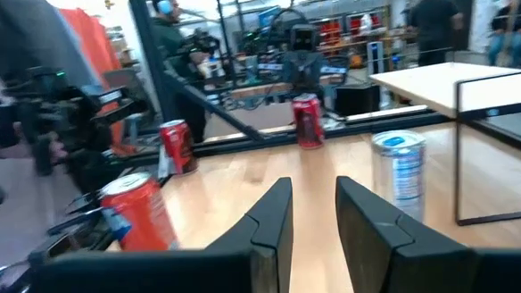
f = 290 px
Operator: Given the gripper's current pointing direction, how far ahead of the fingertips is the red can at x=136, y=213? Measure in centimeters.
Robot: Only counting the approach direction, the red can at x=136, y=213 is forward of the fingertip plane by 18.6 cm.
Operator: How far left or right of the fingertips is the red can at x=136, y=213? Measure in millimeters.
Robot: The lateral move that lines the hand up with the red can at x=136, y=213 is 181 mm left.
